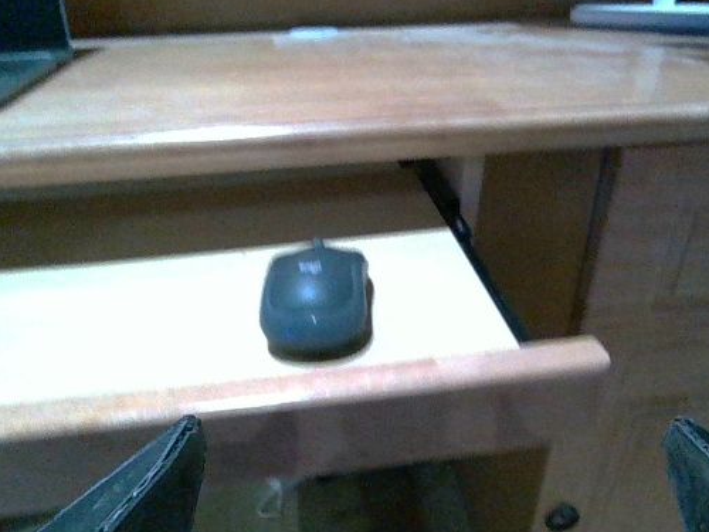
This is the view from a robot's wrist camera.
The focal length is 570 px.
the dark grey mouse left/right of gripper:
Left.
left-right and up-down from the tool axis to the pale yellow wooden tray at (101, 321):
16.9 cm to the left, then 9.5 cm down.
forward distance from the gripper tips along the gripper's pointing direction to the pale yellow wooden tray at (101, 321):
19.8 cm.
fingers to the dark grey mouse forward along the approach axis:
16.5 cm.
